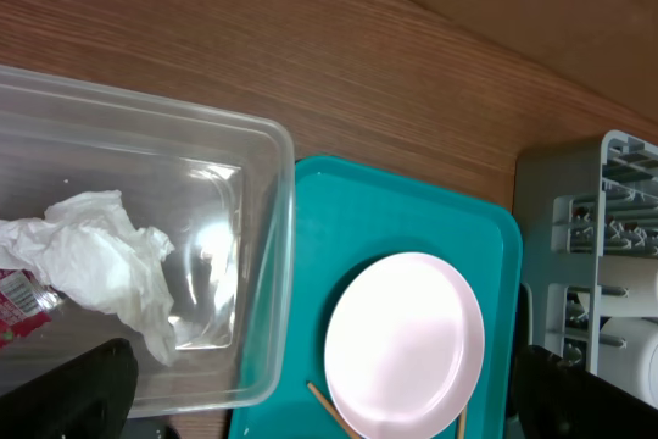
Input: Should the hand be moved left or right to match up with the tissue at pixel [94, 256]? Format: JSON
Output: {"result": "left"}
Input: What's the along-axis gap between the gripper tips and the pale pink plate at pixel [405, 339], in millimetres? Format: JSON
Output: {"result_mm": 243}
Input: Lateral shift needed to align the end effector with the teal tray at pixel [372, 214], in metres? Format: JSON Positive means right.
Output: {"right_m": 0.046}
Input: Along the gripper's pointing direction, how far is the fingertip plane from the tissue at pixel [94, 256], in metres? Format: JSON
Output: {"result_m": 0.153}
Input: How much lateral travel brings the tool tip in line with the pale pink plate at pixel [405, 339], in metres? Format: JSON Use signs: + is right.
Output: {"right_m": 0.081}
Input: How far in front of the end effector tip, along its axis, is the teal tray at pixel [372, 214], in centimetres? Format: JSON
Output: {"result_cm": 29.7}
